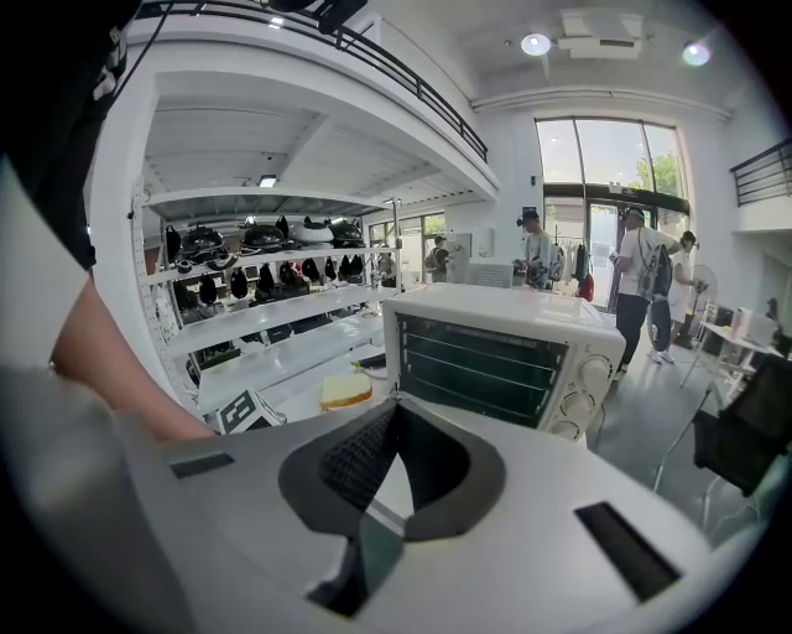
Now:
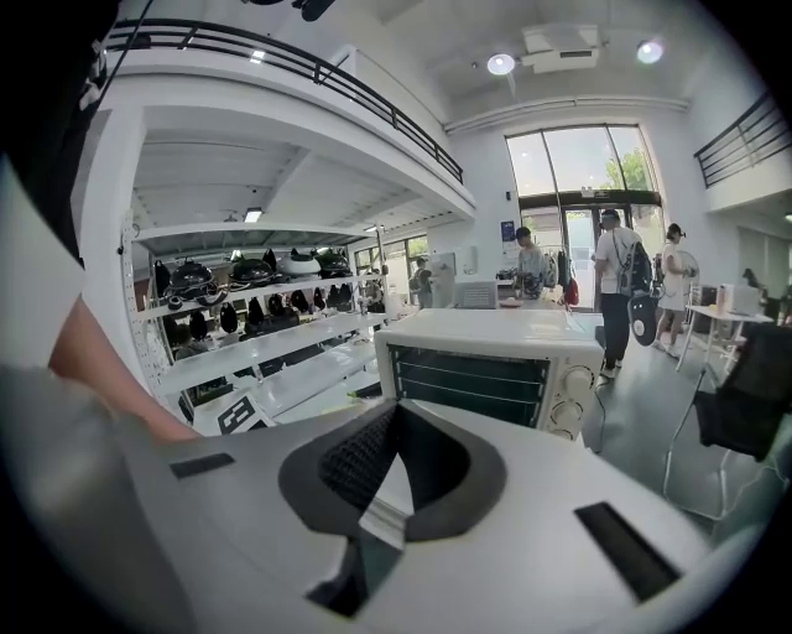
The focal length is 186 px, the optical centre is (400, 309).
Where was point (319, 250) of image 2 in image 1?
[333, 220]
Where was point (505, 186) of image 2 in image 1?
[530, 170]
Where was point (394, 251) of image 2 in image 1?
[409, 228]
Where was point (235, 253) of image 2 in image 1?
[248, 219]
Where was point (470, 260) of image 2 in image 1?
[487, 243]
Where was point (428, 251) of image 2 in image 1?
[445, 230]
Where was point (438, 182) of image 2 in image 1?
[461, 158]
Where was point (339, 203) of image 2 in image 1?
[356, 174]
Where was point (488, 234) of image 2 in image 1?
[508, 218]
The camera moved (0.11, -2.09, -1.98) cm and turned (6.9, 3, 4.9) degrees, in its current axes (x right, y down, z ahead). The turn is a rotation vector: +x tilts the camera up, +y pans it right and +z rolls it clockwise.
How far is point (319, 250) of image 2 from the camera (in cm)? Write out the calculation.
In image 1: (333, 220)
Lens distortion: too large to triangulate
Depth by eye: about 201.3 cm
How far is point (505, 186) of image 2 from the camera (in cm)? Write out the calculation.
In image 1: (530, 170)
Lens distortion: too large to triangulate
Depth by eye: about 358.1 cm
